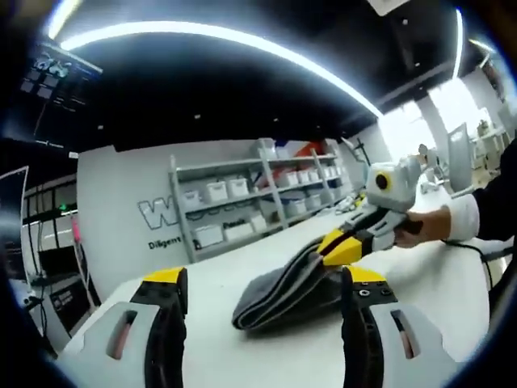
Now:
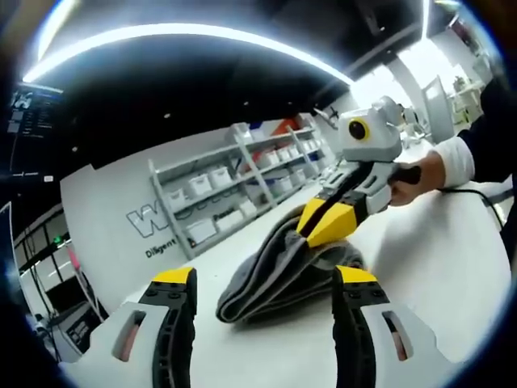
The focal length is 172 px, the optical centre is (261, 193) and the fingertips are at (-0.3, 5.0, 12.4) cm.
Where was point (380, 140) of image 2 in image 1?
[398, 194]
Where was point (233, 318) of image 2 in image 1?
[249, 325]
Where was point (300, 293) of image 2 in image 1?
[308, 309]
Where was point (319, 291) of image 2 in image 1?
[323, 308]
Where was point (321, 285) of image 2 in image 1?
[326, 305]
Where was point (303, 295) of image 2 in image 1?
[310, 311]
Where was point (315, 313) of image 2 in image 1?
[318, 327]
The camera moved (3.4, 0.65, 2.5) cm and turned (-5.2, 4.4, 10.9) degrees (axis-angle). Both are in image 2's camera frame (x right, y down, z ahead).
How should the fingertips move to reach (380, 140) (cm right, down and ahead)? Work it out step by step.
Same point in image 1: (398, 194)
Lens distortion: too large to triangulate
Depth ≈ 14.9 cm
Right of the camera ≈ 13.0 cm
Down from the camera ≈ -5.9 cm
From the fingertips = (right, down, depth) - fingertips = (13.0, -5.9, 14.9) - (-0.3, 5.0, 12.4) = (13.3, -10.9, 2.5) cm
Between the fingers? no
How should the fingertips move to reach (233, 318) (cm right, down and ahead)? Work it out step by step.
Same point in image 1: (249, 325)
Lens distortion: too large to triangulate
Depth ≈ 16.8 cm
Right of the camera ≈ -3.5 cm
Down from the camera ≈ 15.2 cm
From the fingertips = (right, down, depth) - fingertips = (-3.5, 15.2, 16.8) - (-0.3, 5.0, 12.4) = (-3.2, 10.2, 4.4) cm
Between the fingers? no
